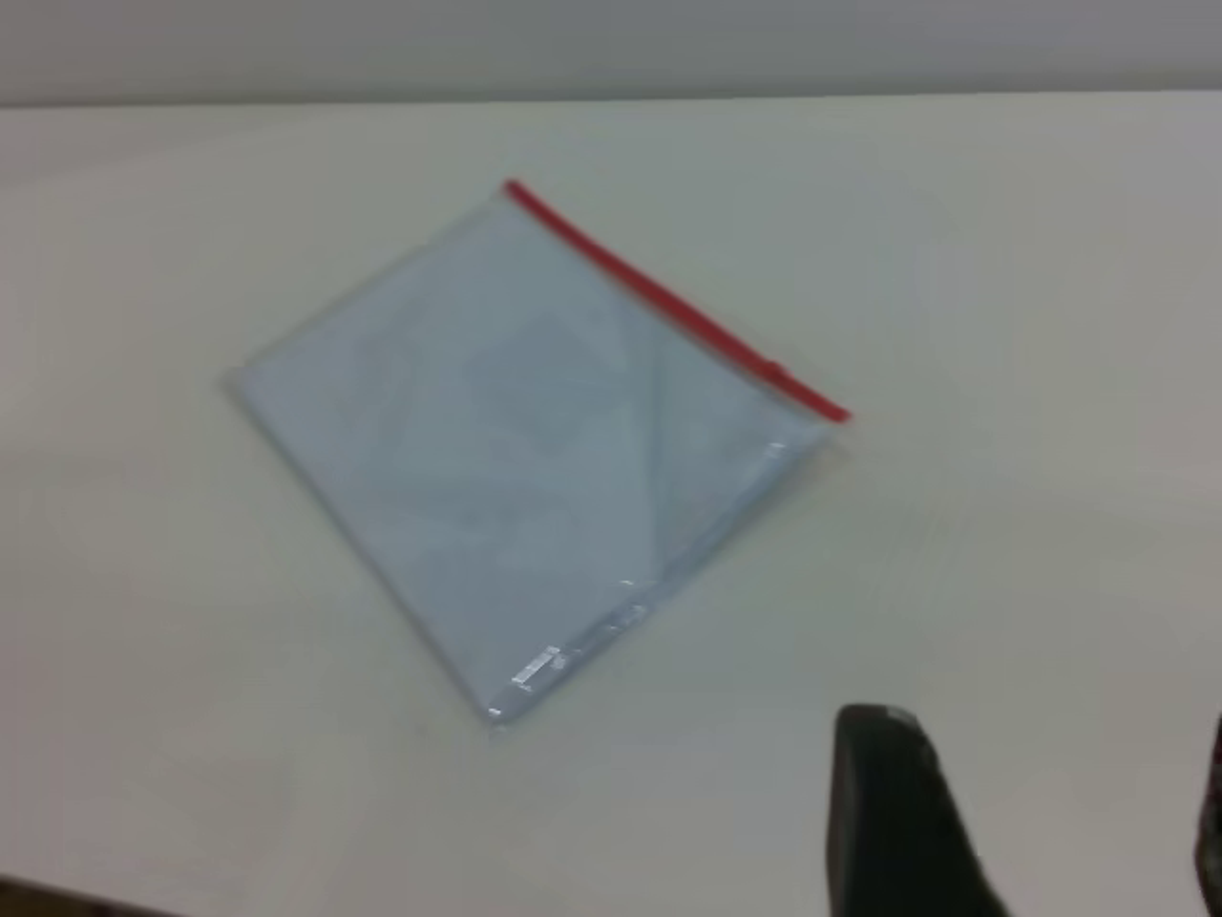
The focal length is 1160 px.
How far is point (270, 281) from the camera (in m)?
0.764
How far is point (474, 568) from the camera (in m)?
0.600
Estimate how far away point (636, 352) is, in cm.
65.8
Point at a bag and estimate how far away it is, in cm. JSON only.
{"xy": [514, 430], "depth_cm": 64.6}
